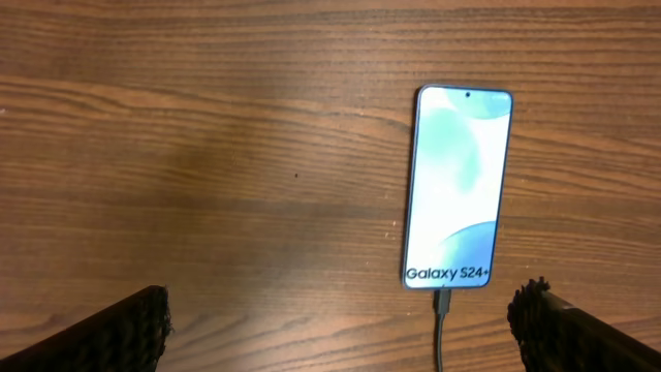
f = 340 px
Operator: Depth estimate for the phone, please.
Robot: 24.7 centimeters
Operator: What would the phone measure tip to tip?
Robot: 15.6 centimeters
